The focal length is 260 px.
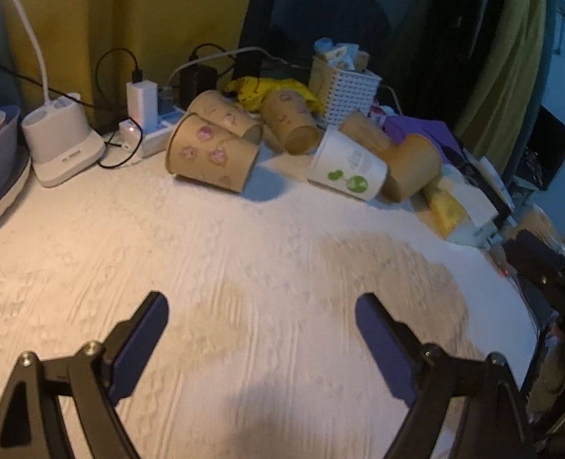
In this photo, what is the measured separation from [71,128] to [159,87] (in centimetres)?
13.6

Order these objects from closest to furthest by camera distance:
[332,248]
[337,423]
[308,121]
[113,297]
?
[337,423], [113,297], [332,248], [308,121]

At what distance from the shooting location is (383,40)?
579mm

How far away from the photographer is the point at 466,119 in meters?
0.750

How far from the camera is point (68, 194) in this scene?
0.692 feet

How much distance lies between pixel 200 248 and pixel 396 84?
0.967 meters

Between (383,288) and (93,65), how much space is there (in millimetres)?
424

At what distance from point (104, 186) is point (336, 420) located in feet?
1.012

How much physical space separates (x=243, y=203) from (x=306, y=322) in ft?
0.443

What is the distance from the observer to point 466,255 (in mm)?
285

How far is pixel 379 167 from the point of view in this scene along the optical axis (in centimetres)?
27.3

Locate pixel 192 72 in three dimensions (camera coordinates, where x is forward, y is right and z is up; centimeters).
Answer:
(28.2, -11.5, 20.9)

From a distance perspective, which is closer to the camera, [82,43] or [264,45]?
[82,43]

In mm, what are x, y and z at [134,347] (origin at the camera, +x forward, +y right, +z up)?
(73, -51, -42)

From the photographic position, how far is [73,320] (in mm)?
137

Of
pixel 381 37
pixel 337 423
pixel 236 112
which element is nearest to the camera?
pixel 337 423

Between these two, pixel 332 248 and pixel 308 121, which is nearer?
pixel 332 248

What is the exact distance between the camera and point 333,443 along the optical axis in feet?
0.428

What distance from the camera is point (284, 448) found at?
0.123m

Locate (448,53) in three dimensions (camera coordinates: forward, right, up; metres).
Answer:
(0.650, 0.642, 0.649)

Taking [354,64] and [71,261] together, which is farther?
[354,64]

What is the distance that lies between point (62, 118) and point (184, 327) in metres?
0.287

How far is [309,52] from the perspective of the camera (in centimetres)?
45.7
